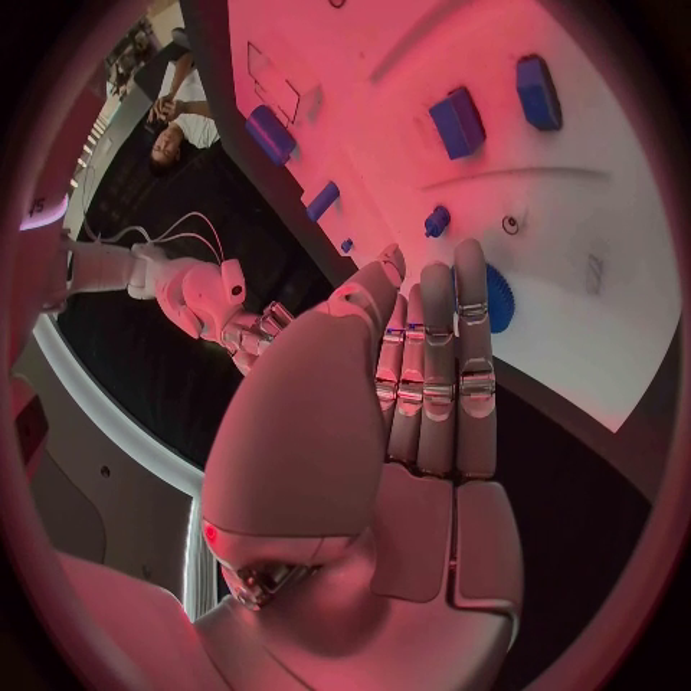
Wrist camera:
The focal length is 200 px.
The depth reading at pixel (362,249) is 26 centimetres.
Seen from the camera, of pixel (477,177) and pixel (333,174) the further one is pixel (333,174).
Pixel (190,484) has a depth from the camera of 110 centimetres.
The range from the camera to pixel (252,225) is 75 centimetres.
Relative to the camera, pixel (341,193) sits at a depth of 19 centimetres.
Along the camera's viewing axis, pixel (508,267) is 10 centimetres out.
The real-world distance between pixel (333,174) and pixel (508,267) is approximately 17 centimetres.
